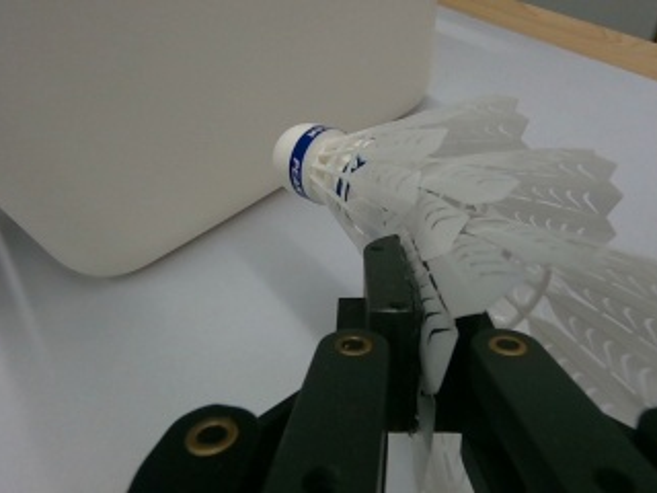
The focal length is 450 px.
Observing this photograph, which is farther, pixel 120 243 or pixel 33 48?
pixel 120 243

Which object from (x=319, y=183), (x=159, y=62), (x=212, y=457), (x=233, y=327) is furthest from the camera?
(x=233, y=327)

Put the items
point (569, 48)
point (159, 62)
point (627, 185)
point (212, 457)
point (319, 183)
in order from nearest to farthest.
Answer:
point (212, 457)
point (319, 183)
point (159, 62)
point (627, 185)
point (569, 48)

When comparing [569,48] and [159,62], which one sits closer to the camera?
[159,62]

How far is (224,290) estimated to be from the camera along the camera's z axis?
22.0 cm

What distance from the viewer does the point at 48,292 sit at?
0.235 m

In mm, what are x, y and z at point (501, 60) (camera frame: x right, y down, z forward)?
(132, -141, 327)

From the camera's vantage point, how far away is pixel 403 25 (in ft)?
0.778

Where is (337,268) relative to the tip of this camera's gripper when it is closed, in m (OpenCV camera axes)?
(-0.014, 0.004, 0.108)

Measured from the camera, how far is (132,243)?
0.711 ft

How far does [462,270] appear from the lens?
0.281ft

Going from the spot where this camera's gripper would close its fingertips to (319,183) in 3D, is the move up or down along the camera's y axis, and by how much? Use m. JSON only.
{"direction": "up", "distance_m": 0.027}

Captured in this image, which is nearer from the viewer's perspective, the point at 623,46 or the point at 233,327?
the point at 233,327

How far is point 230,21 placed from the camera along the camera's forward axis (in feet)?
0.585

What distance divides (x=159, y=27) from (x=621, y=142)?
0.249m

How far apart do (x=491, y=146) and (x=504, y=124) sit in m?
0.011

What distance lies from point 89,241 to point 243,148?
0.080 meters

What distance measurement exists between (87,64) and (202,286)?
0.106m

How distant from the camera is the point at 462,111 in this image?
5.72 inches

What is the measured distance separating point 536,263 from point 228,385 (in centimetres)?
13.3

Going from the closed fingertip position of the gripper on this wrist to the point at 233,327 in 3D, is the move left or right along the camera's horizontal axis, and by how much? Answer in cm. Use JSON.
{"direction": "left", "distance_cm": 6.1}

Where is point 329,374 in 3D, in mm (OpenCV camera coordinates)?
(0, 18, 64)

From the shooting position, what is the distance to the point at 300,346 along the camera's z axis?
7.63 inches

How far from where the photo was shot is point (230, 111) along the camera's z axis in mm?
203

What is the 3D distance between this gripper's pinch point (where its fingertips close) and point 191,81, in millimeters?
126

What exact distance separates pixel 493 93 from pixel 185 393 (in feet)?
0.864

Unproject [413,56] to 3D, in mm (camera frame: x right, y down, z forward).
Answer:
(50, -112, 258)
